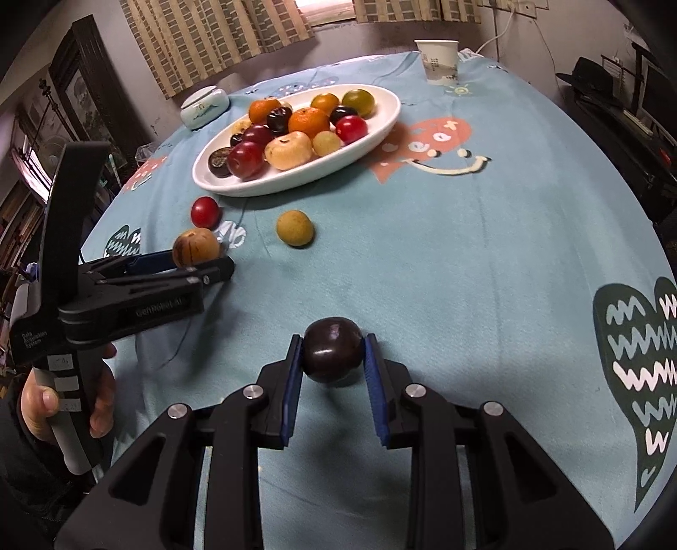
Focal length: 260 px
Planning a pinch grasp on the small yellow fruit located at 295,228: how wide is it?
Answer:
~0.025 m.
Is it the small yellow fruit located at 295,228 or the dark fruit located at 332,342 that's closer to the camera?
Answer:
The dark fruit.
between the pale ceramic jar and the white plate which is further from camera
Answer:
The pale ceramic jar.
